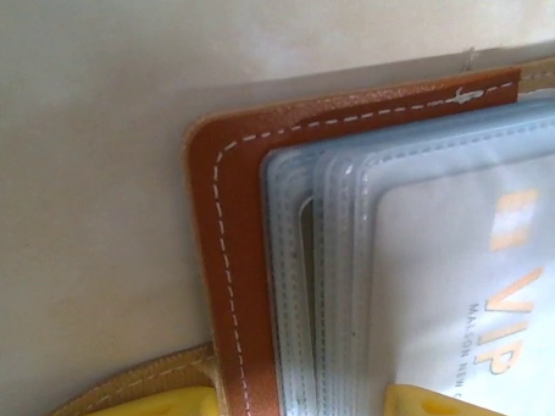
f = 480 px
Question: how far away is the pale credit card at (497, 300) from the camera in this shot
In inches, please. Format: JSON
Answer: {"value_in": 3.2}

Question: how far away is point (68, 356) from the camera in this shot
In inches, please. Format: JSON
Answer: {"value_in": 2.9}

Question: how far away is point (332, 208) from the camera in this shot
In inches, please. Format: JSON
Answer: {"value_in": 2.6}

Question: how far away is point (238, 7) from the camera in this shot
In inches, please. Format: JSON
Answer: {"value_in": 2.4}

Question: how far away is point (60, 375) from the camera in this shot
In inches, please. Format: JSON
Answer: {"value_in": 3.0}

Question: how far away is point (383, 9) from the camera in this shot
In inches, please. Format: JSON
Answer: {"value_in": 2.7}

